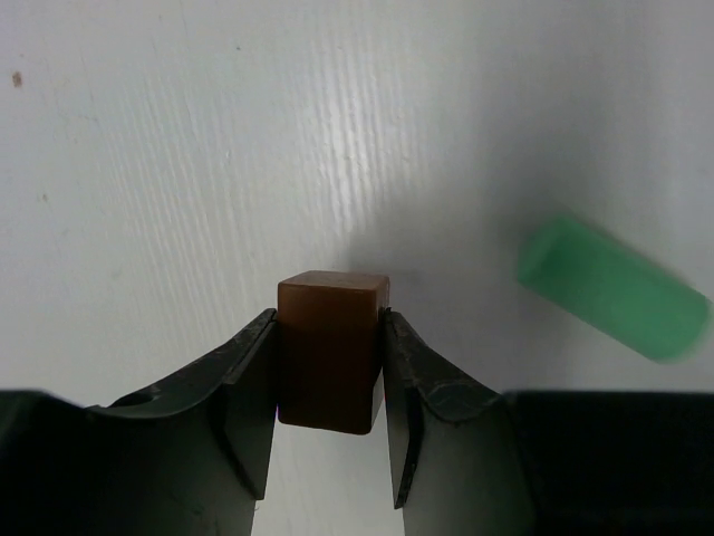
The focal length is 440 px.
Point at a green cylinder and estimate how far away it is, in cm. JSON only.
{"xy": [571, 262], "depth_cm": 15.6}
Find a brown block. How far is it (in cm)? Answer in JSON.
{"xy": [328, 309], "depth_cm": 12.6}
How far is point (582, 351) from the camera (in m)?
0.185
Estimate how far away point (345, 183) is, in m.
0.189
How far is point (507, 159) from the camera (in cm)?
17.4
